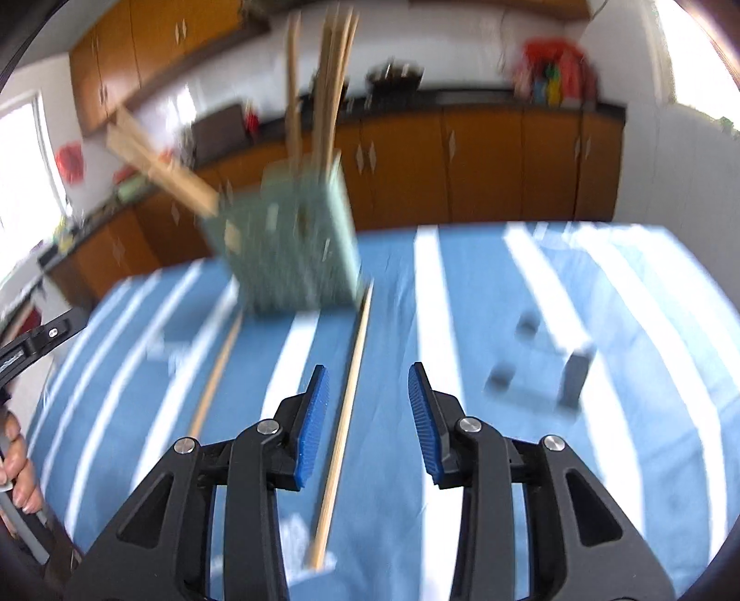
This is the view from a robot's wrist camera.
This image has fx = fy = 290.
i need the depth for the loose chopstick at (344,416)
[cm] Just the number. 20.2
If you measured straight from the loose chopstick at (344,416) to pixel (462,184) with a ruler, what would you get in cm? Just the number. 136.3
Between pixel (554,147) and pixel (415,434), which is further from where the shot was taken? pixel (554,147)
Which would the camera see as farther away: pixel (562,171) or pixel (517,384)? pixel (562,171)
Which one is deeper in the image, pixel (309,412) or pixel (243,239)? pixel (243,239)
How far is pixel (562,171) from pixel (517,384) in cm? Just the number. 154.1
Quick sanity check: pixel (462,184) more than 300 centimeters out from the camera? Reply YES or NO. NO
